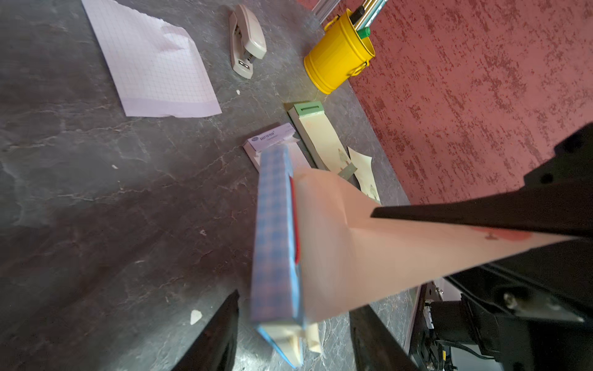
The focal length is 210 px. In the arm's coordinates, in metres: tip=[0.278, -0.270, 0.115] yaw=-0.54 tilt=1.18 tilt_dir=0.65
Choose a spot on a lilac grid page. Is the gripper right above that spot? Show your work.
Lilac grid page: at (153, 58)
Going straight down, the gripper lands at: (294, 302)
Gap right in the image ≈ -0.100 m
Gap up in the image ≈ 0.198 m
Image right, in the arm's axes = (cos(yaw), sin(yaw)) = (cos(-0.54), sin(-0.54)) = (0.858, -0.514)
Image up, in the arm's axes = (-sin(yaw), cos(yaw)) = (0.514, 0.858)
Move = gap right · image right + gap up · image up = -0.100 · (0.858, -0.514) + 0.198 · (0.514, 0.858) = (0.016, 0.221) m
New position = tip + move = (0.278, -0.270) + (0.016, 0.221) = (0.294, -0.049) m
Distance to move = √(0.016² + 0.221²) = 0.222 m
Lined up (within 0.02 m)? 0.222 ≥ 0.02, so no
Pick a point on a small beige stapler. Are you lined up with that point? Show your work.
Small beige stapler: at (248, 41)
Going straight down, the gripper lands at: (294, 302)
Gap right in the image ≈ -0.026 m
Gap up in the image ≈ 0.276 m
Image right, in the arm's axes = (cos(yaw), sin(yaw)) = (cos(-0.54), sin(-0.54)) = (0.858, -0.514)
Image up, in the arm's axes = (-sin(yaw), cos(yaw)) = (0.514, 0.858)
Move = gap right · image right + gap up · image up = -0.026 · (0.858, -0.514) + 0.276 · (0.514, 0.858) = (0.120, 0.250) m
New position = tip + move = (0.278, -0.270) + (0.120, 0.250) = (0.398, -0.020) m
Distance to move = √(0.120² + 0.250²) = 0.277 m
Lined up (within 0.02 m)? 0.277 ≥ 0.02, so no
